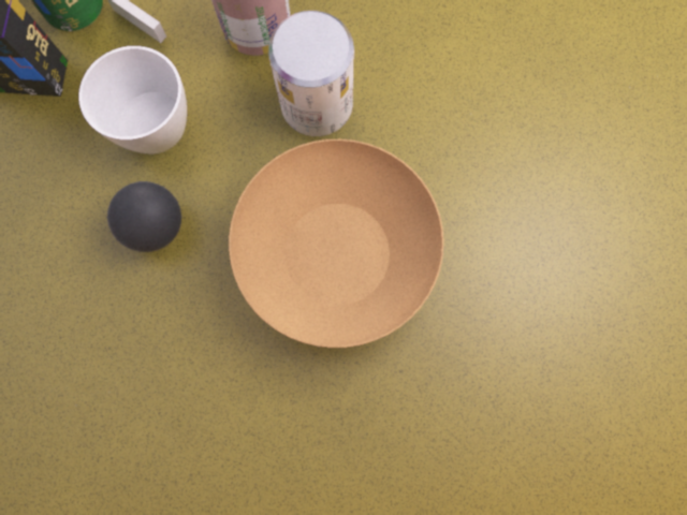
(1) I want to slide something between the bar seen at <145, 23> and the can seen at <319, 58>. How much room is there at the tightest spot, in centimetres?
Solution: 14.5 centimetres
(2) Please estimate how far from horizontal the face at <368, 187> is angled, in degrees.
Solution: 46°
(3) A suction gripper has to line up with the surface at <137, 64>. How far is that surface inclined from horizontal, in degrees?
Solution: 81°
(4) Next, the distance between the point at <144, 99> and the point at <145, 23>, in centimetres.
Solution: 7.9 centimetres
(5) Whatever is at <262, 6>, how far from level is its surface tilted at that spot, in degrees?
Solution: 90°
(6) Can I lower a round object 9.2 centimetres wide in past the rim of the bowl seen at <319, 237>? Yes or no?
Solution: yes
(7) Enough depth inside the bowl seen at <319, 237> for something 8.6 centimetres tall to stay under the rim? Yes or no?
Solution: no
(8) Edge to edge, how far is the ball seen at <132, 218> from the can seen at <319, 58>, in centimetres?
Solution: 13.6 centimetres
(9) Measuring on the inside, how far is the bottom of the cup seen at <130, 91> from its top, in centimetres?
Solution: 6.2 centimetres
